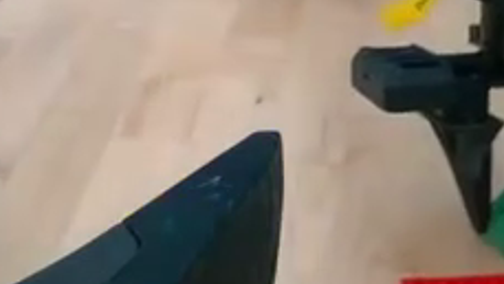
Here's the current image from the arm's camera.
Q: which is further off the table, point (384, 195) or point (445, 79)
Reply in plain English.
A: Of point (384, 195) and point (445, 79), point (445, 79) is higher.
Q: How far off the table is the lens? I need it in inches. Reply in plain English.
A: The camera is 12.9 in above the table.
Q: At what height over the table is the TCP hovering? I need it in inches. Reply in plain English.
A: To bring its tips level with the table, the hand must descend 9.6 in.
